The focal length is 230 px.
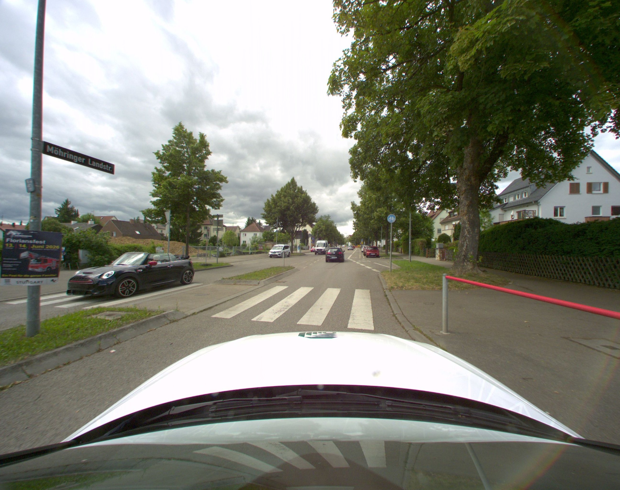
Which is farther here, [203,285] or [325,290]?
[203,285]

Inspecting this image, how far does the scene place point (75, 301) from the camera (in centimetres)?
682

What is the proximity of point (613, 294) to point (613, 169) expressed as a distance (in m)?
34.4

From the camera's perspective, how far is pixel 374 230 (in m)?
50.1

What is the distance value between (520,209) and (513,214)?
178 centimetres

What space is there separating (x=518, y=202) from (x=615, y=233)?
100 feet

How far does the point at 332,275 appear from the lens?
1168 centimetres

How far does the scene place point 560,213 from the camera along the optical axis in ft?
89.1

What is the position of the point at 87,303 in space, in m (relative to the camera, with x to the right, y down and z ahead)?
(-6.41, 1.66, 6.54)

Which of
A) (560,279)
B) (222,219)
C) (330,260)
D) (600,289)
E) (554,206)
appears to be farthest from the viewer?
(554,206)

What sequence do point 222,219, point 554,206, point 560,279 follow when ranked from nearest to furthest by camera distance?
point 560,279
point 222,219
point 554,206

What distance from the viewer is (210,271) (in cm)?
1469

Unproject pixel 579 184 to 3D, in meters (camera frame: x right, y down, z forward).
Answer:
(30.58, -6.78, 26.77)

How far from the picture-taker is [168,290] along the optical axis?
8205 mm

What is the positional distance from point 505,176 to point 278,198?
29565 mm

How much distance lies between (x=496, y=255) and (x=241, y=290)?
13043 mm

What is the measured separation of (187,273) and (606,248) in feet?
46.8

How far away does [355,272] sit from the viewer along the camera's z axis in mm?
13177

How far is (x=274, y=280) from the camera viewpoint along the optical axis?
1033 cm

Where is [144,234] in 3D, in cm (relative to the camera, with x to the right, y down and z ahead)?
(-4751, -255, 6479)

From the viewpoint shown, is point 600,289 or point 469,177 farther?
point 469,177

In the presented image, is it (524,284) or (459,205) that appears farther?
(459,205)

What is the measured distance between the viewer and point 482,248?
45.0 feet
